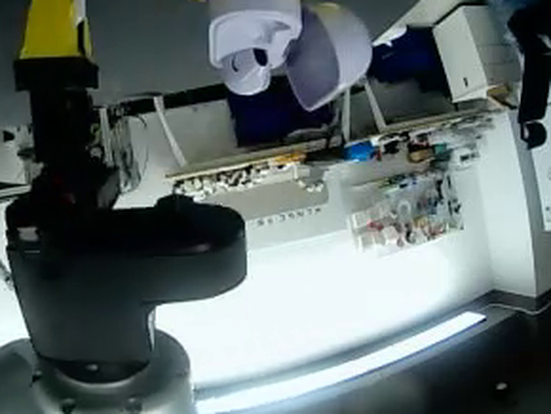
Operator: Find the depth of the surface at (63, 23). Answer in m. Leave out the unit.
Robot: 0.14
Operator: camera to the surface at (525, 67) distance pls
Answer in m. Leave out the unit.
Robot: 1.85
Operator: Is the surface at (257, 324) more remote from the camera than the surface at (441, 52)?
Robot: yes
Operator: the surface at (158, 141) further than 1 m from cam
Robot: yes
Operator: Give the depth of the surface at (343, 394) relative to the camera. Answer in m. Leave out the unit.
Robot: 2.86
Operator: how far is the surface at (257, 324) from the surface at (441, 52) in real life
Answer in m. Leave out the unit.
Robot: 2.54
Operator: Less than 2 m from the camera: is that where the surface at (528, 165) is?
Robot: no
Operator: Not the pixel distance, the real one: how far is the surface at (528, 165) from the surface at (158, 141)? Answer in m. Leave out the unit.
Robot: 3.15
